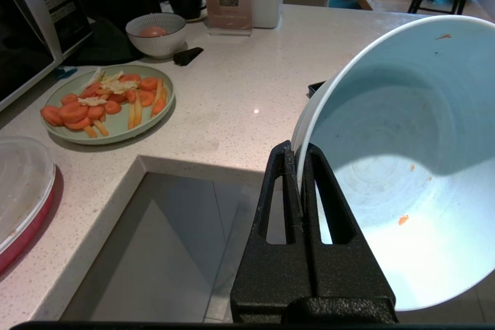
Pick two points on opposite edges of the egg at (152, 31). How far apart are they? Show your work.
True size: about 4.7 cm
Opposite edges: (141, 31), (166, 31)
Size in pixels = 166 - 141 = 25 px
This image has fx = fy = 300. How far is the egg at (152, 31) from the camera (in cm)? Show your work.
Depth = focal length * true size / size in pixels = 300 * 4.7 / 25 = 56.4 cm
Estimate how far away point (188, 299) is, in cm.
77.5
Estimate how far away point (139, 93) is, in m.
0.492
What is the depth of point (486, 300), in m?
1.068
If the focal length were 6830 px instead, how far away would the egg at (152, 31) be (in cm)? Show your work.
Depth = focal length * true size / size in pixels = 6830 * 4.7 / 25 = 1284.0 cm
